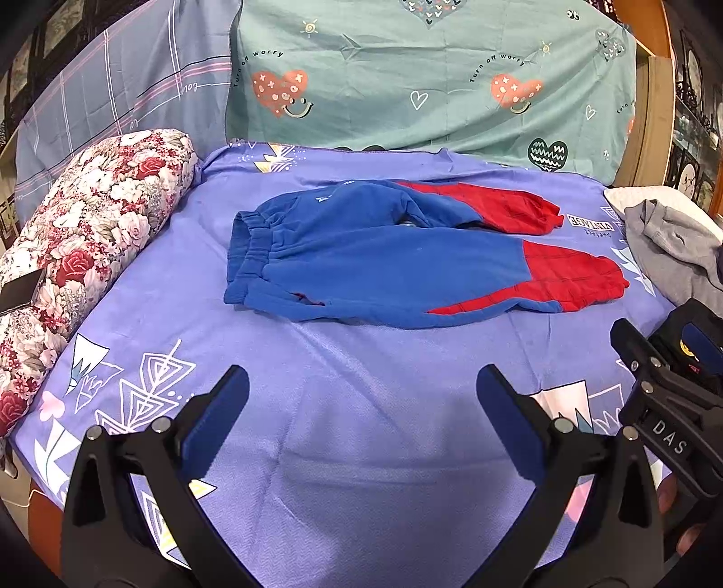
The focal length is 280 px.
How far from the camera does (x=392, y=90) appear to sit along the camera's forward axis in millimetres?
538

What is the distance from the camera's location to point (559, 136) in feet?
1.897

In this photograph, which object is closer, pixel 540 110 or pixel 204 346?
pixel 204 346

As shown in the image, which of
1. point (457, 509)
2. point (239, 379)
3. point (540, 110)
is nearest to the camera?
point (239, 379)

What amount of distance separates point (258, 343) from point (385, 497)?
20.4cm

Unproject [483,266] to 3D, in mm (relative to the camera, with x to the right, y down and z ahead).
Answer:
(173, -31, 368)

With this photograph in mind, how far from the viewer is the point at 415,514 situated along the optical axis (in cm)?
14.8

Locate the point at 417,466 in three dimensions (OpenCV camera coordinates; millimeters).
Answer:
(44, 139, 181)

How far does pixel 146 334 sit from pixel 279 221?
27.0 centimetres

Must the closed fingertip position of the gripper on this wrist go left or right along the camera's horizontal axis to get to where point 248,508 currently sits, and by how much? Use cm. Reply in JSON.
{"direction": "left", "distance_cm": 8.5}

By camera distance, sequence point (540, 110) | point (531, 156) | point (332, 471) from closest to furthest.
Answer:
point (332, 471) < point (540, 110) < point (531, 156)

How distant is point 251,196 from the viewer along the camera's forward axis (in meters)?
0.510

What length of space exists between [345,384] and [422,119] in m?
0.627

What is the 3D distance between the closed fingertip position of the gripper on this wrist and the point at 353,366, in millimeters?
141

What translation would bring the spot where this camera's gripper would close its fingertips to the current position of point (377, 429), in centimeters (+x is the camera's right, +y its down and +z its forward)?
(1.4, 8.4, 8.2)

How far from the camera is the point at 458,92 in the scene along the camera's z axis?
0.528 meters

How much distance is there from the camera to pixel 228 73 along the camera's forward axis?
1.473ft

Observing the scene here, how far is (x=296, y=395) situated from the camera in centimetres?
24.1

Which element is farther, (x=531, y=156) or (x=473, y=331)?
(x=531, y=156)

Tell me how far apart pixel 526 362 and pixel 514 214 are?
31.9 centimetres

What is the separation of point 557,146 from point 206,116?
3.231ft

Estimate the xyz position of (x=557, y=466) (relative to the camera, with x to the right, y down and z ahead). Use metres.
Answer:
(0.051, 0.046, 0.047)

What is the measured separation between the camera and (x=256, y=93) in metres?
0.550

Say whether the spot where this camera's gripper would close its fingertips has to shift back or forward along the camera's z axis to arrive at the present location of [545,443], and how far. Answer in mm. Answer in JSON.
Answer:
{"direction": "back", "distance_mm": 74}

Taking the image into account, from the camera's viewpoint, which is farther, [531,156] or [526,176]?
[531,156]

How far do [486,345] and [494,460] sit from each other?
13.1cm

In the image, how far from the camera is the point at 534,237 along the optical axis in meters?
0.437
